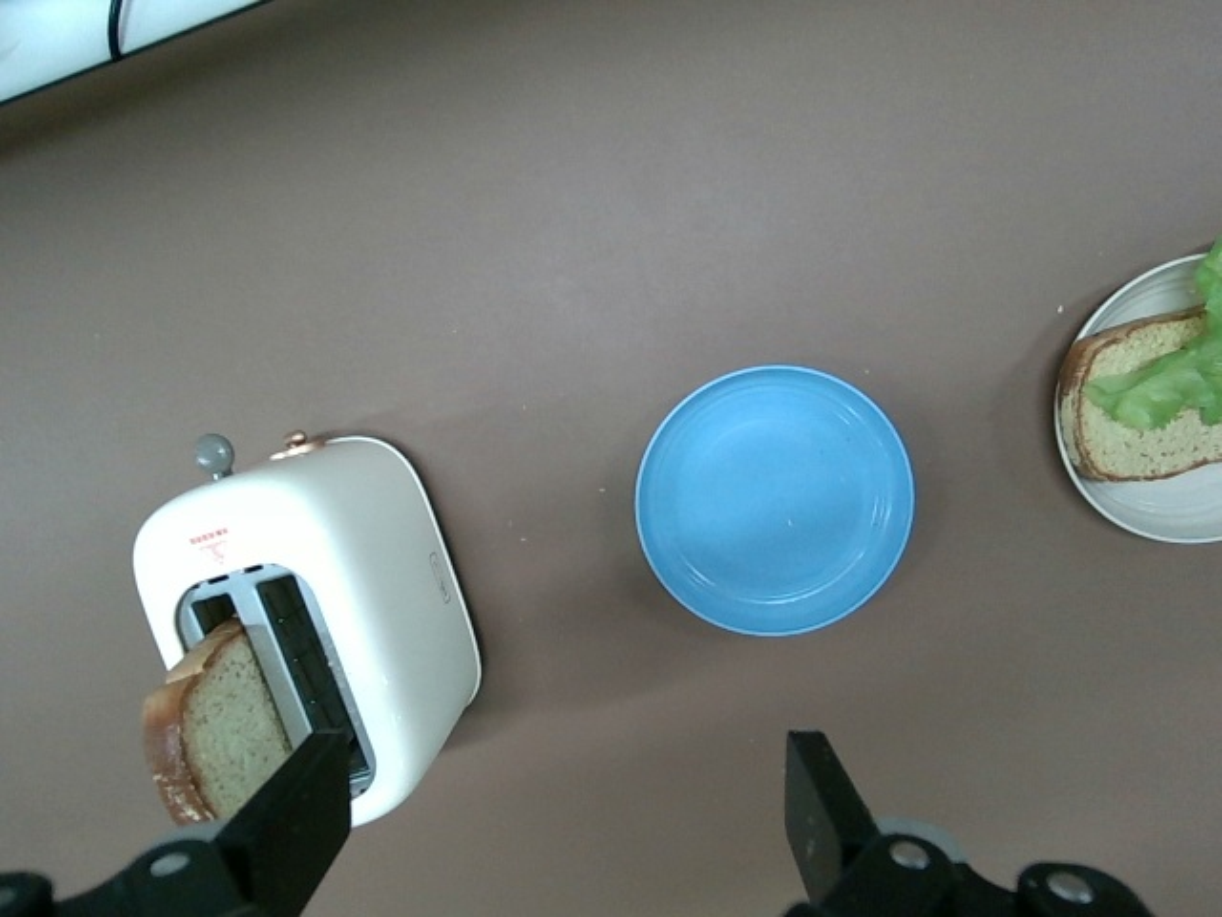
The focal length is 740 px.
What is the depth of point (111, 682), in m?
0.617
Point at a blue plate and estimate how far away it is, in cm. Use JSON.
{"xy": [774, 497], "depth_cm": 54.8}
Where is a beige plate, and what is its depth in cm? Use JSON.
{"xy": [1169, 505], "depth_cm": 52.7}
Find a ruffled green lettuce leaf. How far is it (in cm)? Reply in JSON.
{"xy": [1179, 379], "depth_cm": 48.2}
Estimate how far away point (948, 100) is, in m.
0.503
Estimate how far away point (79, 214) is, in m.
0.554
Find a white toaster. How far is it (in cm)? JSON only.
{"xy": [384, 554], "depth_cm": 46.5}
